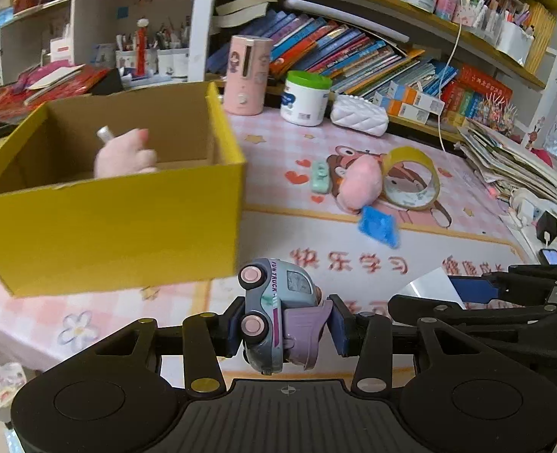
How far into the scene is the point at <167, 196>, counting from the camera?
0.173 m
How far does the point at <140, 183> lie from the point of view of this shot?
0.159 m
What's nearer the camera in this picture, the point at <520, 295> or the point at <104, 50>?
The point at <520, 295>
Between the point at <303, 26> and the point at <492, 246>, which is at greater depth?
The point at <303, 26>
Tell me the distance from the viewpoint to the point at <135, 16>.
0.650 m
Measure the point at <167, 196> to the point at <303, 26>, straight line.
0.596 m
